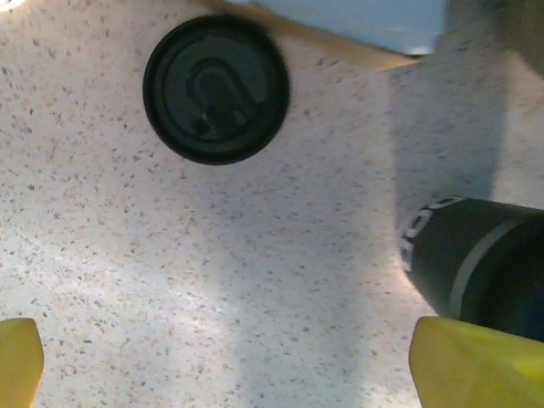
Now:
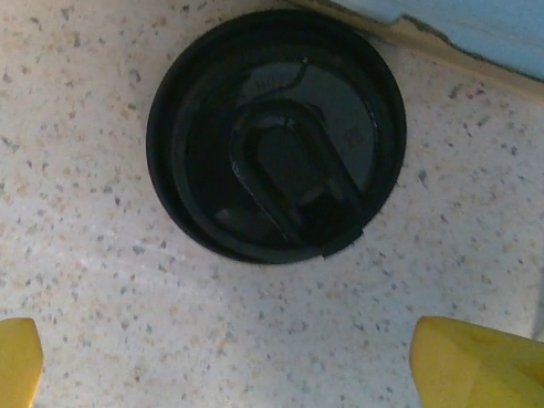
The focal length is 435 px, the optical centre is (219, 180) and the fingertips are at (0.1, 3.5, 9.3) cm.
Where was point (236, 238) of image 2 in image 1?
[191, 138]
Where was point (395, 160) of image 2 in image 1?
[282, 94]
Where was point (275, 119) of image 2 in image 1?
[209, 68]
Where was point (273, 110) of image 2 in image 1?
[207, 63]
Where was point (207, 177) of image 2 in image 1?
[174, 101]
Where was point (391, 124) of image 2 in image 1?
[275, 70]
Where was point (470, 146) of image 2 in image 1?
[334, 95]
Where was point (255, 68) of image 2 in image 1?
[197, 41]
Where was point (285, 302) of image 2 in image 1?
[227, 196]
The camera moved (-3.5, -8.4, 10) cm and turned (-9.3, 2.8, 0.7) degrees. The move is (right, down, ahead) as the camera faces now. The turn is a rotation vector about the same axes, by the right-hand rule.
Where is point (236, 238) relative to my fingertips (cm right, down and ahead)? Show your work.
In image 1: (191, 138)
Lens distortion: small
Corrected for the turn = (191, 138) rotated by (9.3, -2.8, -0.7) degrees = (167, 65)
Shift in y = 65 - 238 = -173 px
Pixels from centre = 65 - 180 = -115 px
Depth = (focal length * move down - pixels from centre * move ahead) / shift = (435 * (-8.4) - (-115) * 10) / (-173) = (-3654 - (-1150)) / (-173) = -2504 / (-173) = 14.5 cm
Right of the camera = (x - centre x) * depth / focal length = (236 - 219) * 14.5 / 435 = 0.6 cm
Down from the camera = (y - centre y) * depth / focal length = (238 - 180) * 14.5 / 435 = 1.9 cm
From the fingertips = (right, down, depth) - fingertips = (0.6, 1.9, 14.5) - (0.1, 3.5, 9.3) = (0.5, -1.6, 5.2) cm
Between the fingers? no
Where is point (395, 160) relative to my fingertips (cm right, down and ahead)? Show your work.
In image 1: (282, 94)
Lens distortion: small
Corrected for the turn = (282, 94) rotated by (9.3, -2.8, -0.7) degrees = (261, 18)
Shift in y = 18 - 160 = -142 px
Pixels from centre = 18 - 180 = -162 px
Depth = (focal length * move down - pixels from centre * move ahead) / shift = (435 * (-8.4) - (-162) * 10) / (-142) = (-3654 - (-1620)) / (-142) = -2034 / (-142) = 14.3 cm
Right of the camera = (x - centre x) * depth / focal length = (395 - 219) * 14.3 / 435 = 5.8 cm
Down from the camera = (y - centre y) * depth / focal length = (160 - 180) * 14.3 / 435 = -0.7 cm
From the fingertips = (right, down, depth) - fingertips = (5.8, -0.7, 14.3) - (0.1, 3.5, 9.3) = (5.7, -4.2, 5.0) cm
Between the fingers? no
